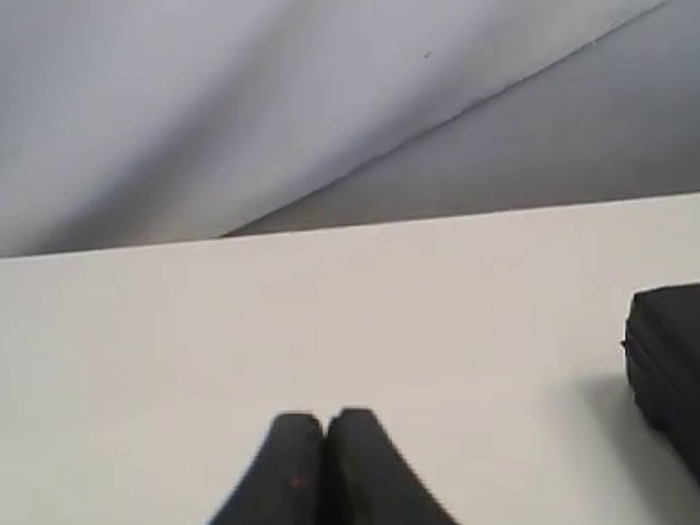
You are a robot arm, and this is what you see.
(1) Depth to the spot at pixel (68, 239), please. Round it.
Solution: about 0.99 metres
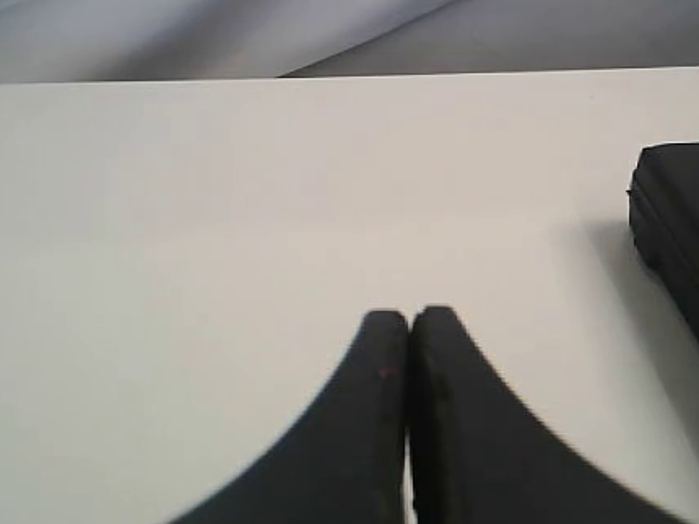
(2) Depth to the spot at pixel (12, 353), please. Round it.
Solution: about 0.42 metres
